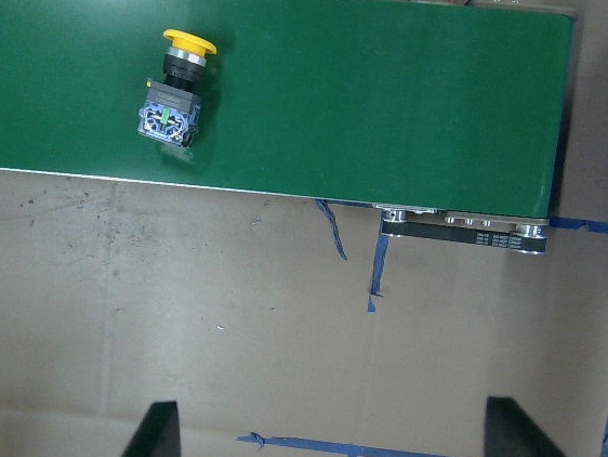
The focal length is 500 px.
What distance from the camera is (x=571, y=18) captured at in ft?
1.222

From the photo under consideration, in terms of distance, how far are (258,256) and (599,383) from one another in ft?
1.123

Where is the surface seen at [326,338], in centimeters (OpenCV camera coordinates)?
(2.1, 10.4, 47.6)

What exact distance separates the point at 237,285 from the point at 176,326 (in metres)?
0.071

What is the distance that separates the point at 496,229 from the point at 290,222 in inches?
6.92

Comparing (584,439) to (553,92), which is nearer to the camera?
(553,92)

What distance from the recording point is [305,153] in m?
0.385

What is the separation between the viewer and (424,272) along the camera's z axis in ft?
1.532

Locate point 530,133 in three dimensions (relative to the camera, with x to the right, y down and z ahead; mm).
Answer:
(170, -71, 383)

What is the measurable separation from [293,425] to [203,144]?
0.281 meters

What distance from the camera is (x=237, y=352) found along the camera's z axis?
1.570ft

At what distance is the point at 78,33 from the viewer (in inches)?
14.88

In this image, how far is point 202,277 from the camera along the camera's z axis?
18.54 inches

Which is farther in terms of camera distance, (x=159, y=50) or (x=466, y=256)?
(x=466, y=256)

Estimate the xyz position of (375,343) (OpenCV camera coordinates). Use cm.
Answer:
(6.8, 10.9, 47.5)

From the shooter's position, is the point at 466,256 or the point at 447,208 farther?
the point at 466,256

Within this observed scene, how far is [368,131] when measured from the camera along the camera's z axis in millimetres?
383

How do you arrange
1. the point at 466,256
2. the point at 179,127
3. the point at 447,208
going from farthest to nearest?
the point at 466,256, the point at 447,208, the point at 179,127

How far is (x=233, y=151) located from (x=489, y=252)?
9.88 inches

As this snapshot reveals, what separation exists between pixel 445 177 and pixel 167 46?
0.764 feet

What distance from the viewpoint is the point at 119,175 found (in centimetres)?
38.8

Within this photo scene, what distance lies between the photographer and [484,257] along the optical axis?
1.524 feet

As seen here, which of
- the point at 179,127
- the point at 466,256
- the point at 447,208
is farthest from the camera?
the point at 466,256
